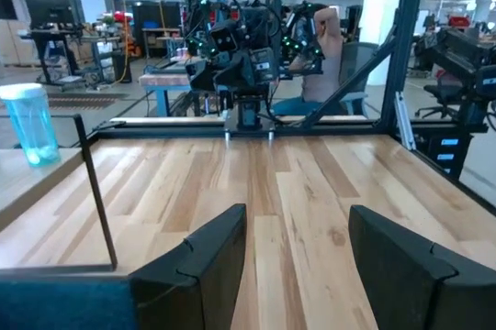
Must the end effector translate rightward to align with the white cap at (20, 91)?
no
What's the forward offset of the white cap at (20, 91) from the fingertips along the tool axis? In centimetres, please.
Close to 12.8 cm.
